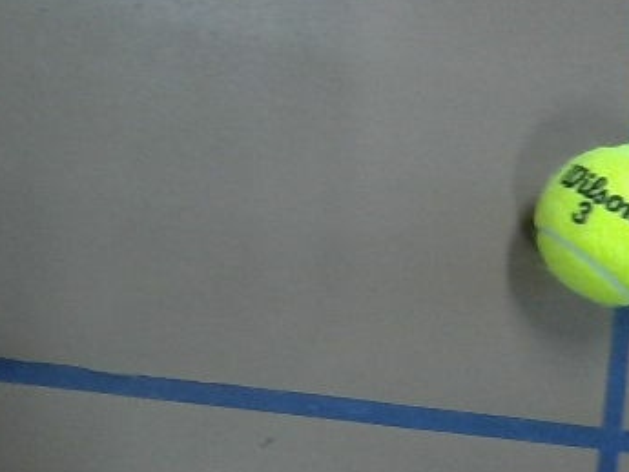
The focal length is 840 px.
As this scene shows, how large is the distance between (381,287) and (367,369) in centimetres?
3.6

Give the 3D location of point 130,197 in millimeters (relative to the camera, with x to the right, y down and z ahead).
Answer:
(-77, -16, 348)

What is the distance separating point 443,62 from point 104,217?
0.16m

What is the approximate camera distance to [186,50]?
354 millimetres

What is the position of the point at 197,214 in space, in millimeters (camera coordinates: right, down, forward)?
(-49, -9, 354)

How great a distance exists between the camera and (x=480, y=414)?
1.242 ft

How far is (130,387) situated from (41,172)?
0.316 ft

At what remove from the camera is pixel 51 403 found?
0.34 m

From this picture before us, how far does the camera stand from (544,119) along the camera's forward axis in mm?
389

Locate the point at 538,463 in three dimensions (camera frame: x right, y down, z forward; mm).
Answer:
(98, 100, 384)

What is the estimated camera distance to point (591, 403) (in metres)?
0.39

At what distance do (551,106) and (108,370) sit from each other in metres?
0.23

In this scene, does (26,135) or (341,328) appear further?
(341,328)

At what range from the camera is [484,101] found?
1.257 ft

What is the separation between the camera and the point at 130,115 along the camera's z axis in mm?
348

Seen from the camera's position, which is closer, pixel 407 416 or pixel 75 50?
pixel 75 50

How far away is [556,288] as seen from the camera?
388mm

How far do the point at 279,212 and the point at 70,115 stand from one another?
0.319 ft

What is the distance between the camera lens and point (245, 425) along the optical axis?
0.36m

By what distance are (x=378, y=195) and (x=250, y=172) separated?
0.187ft

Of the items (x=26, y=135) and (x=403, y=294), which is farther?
(x=403, y=294)
